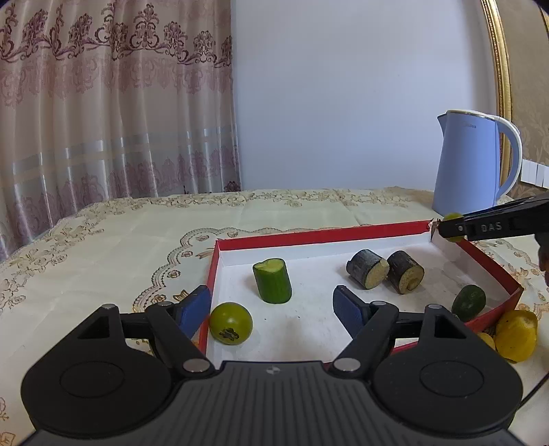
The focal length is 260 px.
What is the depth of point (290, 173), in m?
1.271
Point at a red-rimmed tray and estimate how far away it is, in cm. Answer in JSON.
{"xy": [319, 235], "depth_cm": 31.8}
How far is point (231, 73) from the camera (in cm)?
115.1
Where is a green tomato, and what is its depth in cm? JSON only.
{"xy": [231, 323], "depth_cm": 18.1}
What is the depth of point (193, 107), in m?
1.064
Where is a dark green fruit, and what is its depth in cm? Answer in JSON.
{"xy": [468, 302], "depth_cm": 18.0}
